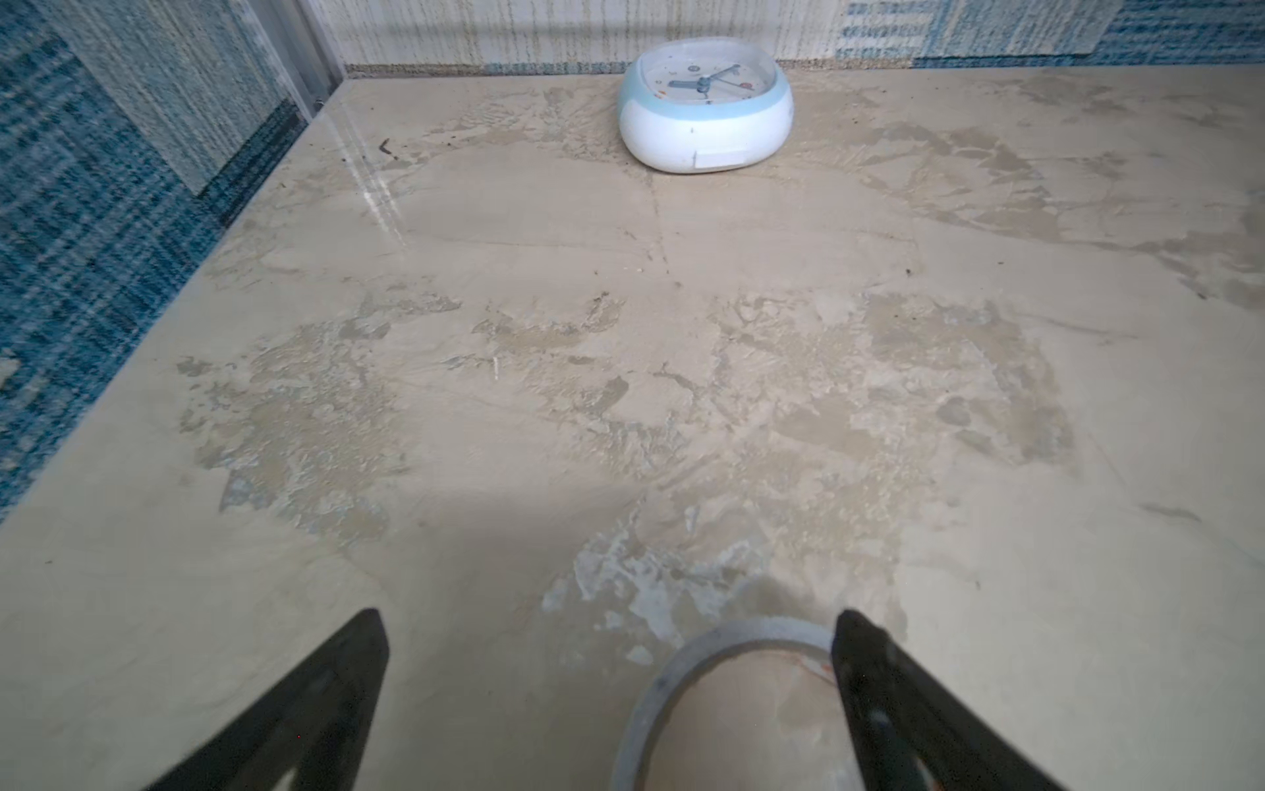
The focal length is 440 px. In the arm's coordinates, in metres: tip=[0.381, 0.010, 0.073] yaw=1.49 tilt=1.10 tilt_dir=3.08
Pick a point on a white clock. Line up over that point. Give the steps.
White clock: at (705, 94)
Spot straight below the gripper: (621, 663)
Offset right in the image ≈ 0.057 m
Offset up in the image ≈ 0.273 m
Image right, in the arm's axes = (cos(yaw), sin(yaw)) = (cos(1.49), sin(1.49)) = (0.081, 0.997)
Image up, in the arm's axes = (-sin(yaw), cos(yaw)) = (-0.997, 0.081)
Move = offset right × image right + offset up × image up = 0.057 × (0.081, 0.997) + 0.273 × (-0.997, 0.081) = (-0.268, 0.079) m
Target = tip + move = (0.381, 0.010) + (-0.268, 0.079) = (0.113, 0.089) m
Length of the move = √((-0.268)² + 0.079²) = 0.279 m
Lined up before the move (within 0.02 m)? 0.279 ≥ 0.02, so no
